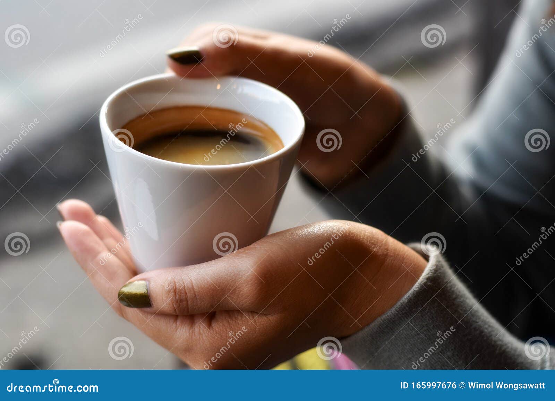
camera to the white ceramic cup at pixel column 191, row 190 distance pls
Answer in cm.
25.3
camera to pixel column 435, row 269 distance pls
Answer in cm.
30.2
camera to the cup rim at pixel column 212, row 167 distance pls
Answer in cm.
24.7
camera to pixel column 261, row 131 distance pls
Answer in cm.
30.8
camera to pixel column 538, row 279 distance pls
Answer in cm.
37.4
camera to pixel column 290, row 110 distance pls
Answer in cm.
28.8
